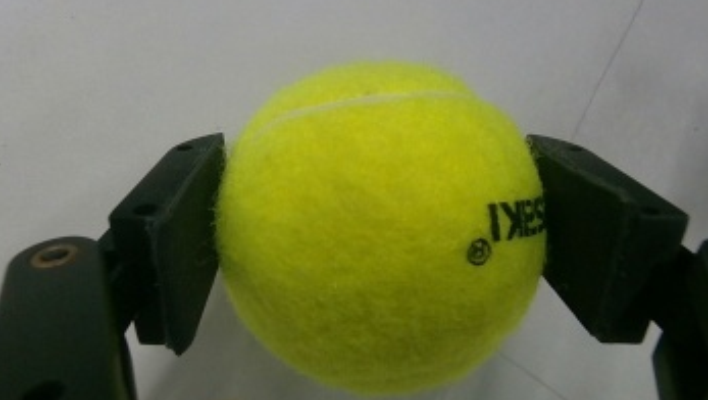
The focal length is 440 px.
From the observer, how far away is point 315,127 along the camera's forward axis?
7.6 cm

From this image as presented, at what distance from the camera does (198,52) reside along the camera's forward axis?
14.0 cm

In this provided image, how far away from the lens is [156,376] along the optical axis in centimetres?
10.8

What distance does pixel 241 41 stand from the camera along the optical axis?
5.72 inches

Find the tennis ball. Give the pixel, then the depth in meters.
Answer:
(380, 225), 0.072 meters

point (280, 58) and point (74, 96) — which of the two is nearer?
point (74, 96)

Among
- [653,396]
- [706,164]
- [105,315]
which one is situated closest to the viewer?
[105,315]

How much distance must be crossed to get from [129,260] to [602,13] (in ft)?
0.678

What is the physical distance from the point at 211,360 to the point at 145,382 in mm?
16

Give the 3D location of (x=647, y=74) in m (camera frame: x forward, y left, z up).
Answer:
(0.185, -0.121, 0.052)

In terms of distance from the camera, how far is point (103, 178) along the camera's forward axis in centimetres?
12.1

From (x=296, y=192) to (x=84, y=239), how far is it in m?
0.038

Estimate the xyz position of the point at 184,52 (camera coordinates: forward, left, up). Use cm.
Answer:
(13.9, 5.4, 4.7)

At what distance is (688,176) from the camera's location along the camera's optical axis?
172 millimetres

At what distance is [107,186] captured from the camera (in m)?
0.121

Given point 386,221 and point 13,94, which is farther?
point 13,94

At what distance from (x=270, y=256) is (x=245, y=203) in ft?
0.036

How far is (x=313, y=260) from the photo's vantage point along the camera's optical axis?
7.4 centimetres
